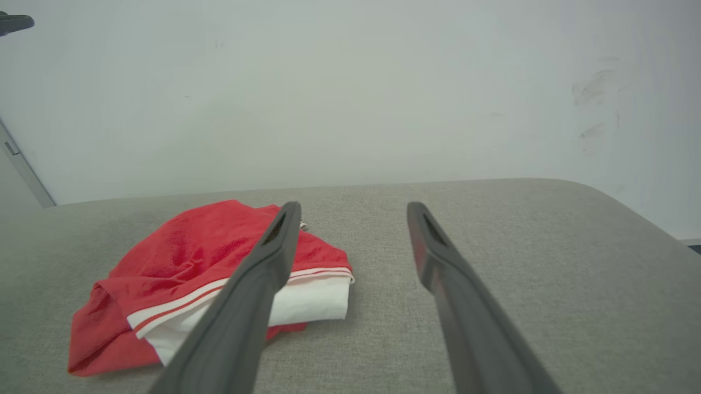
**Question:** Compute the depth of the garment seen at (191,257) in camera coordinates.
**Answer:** 0.231 metres

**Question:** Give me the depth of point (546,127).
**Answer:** 0.548 metres

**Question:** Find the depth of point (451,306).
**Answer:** 0.068 metres

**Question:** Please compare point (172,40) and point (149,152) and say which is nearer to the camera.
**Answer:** point (172,40)

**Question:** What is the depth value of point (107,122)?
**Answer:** 0.619 metres

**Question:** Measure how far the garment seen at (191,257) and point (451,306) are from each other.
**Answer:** 0.232 metres

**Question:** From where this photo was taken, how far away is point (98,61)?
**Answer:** 0.555 metres

